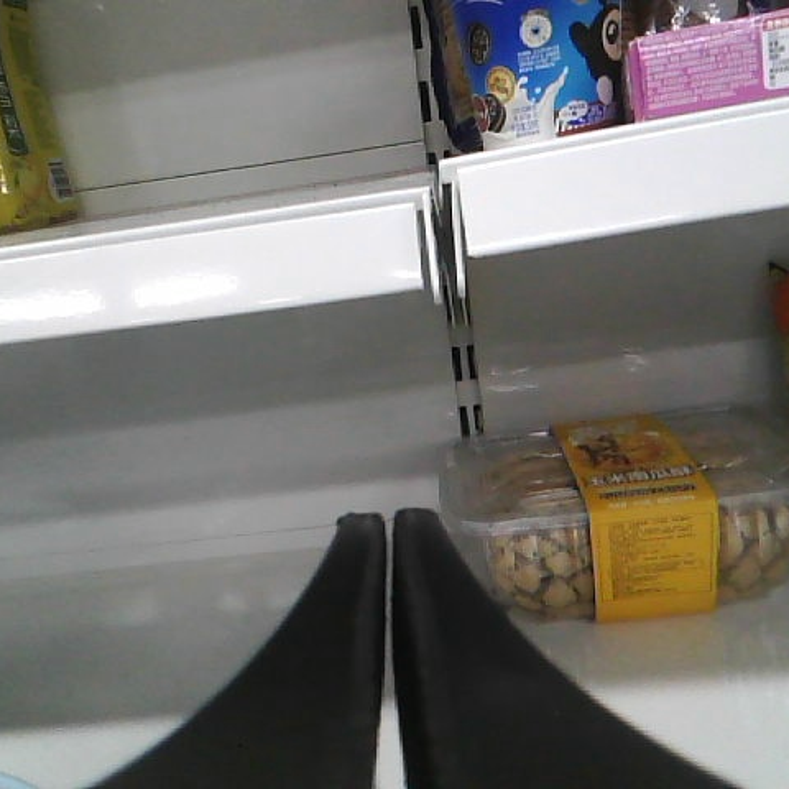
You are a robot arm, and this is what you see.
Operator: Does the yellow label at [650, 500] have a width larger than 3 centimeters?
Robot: yes
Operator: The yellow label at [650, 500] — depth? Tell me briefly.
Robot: In this image, the depth of the yellow label at [650, 500] is roughly 18.5 inches.
